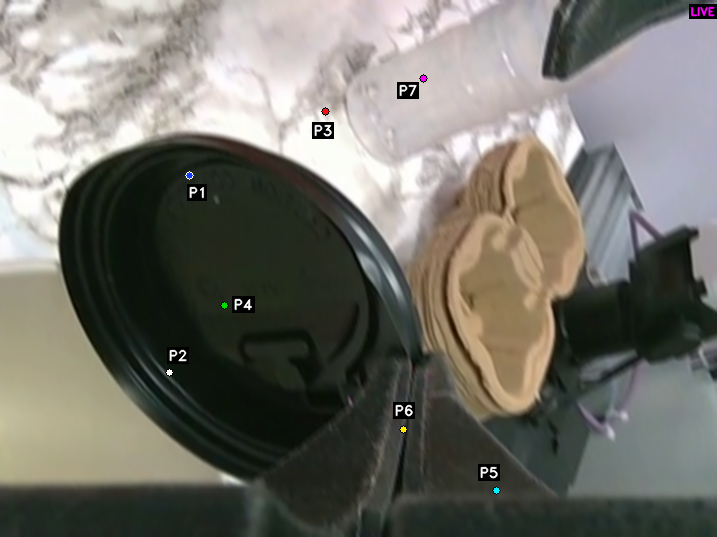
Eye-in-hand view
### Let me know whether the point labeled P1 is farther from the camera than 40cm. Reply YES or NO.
NO.

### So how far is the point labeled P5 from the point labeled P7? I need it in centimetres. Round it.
37cm.

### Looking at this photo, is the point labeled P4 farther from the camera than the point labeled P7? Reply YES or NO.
NO.

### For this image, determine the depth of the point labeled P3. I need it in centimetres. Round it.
45cm.

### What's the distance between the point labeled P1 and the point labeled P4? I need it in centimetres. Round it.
3cm.

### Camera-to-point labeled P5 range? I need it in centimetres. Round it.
8cm.

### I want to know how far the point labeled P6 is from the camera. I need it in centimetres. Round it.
10cm.

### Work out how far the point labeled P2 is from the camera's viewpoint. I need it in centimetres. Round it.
19cm.

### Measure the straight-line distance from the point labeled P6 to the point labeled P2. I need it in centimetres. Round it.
10cm.

